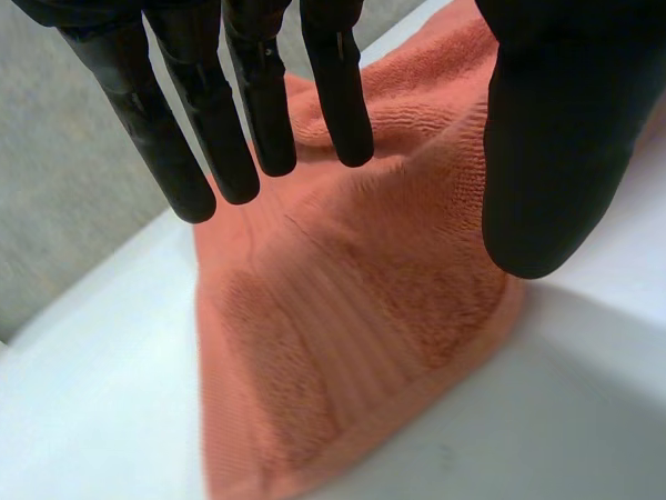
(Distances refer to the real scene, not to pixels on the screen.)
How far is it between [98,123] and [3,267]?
21.9 cm

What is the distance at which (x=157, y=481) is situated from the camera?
6.63 inches

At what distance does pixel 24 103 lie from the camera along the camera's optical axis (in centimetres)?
51.2

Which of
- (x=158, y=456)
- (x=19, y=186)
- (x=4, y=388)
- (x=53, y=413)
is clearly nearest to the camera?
(x=158, y=456)

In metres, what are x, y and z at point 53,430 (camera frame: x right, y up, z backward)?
(-0.167, -0.108, -0.258)

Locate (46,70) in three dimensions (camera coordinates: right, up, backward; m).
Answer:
(-0.343, 0.215, -0.512)

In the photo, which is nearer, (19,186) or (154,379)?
(154,379)

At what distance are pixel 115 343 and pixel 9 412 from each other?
0.120 m

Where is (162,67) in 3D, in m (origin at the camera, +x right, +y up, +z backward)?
(-0.221, 0.237, -0.558)

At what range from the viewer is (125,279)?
43.6 cm

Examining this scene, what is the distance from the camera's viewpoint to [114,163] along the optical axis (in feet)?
1.857

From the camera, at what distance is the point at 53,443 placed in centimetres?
24.3

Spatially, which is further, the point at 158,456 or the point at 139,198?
the point at 139,198

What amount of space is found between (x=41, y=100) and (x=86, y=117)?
0.049 m

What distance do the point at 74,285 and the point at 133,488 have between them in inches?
19.33

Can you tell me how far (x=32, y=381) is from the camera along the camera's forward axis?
0.358 metres

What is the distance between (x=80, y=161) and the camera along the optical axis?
55.0 cm

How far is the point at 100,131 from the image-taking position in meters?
0.550

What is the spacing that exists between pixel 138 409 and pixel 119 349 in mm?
95

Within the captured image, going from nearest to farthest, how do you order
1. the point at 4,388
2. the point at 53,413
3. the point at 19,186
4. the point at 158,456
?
the point at 158,456 → the point at 53,413 → the point at 4,388 → the point at 19,186

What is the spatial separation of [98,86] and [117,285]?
0.883 ft

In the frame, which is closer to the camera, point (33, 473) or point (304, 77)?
point (33, 473)

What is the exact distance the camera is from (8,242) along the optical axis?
1.774 ft
